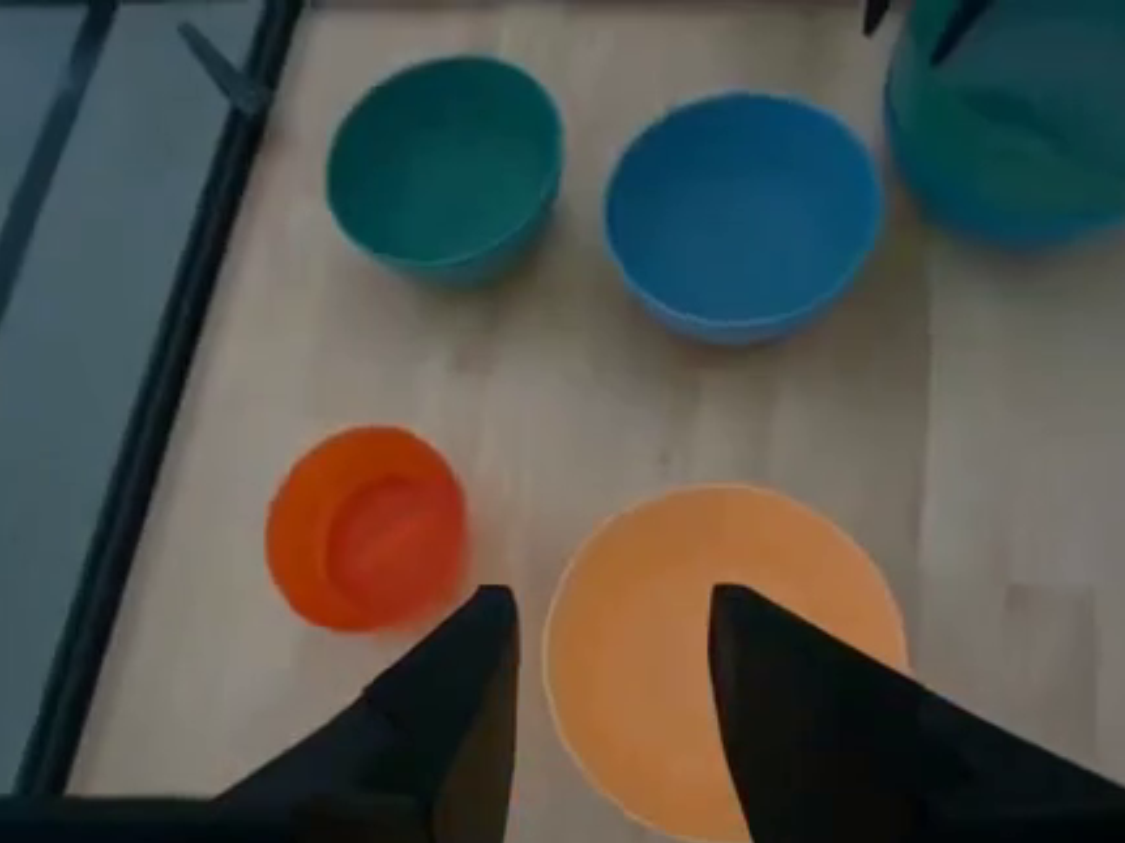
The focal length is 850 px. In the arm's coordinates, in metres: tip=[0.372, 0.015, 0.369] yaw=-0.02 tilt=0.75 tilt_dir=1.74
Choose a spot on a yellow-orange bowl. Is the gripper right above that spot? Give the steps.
Yellow-orange bowl: at (640, 643)
Going straight down, the gripper lands at: (687, 772)
Gap right in the picture: about -0.021 m
Gap up in the picture: about 0.068 m
Picture right, in the arm's axes = (cos(yaw), sin(yaw)) = (cos(-0.02), sin(-0.02)) = (1.000, -0.020)
Picture up, in the arm's axes = (-sin(yaw), cos(yaw)) = (0.020, 1.000)
Move = gap right * picture right + gap up * picture up = -0.021 * (1.000, -0.020) + 0.068 * (0.020, 1.000) = (-0.020, 0.068) m
Goal = tip + move = (0.372, 0.015) + (-0.020, 0.068) = (0.352, 0.083) m
Length of the move = sqrt((-0.020)^2 + 0.068^2) = 0.071 m
Lined up (within 0.02 m)? 0.071 >= 0.02, so no
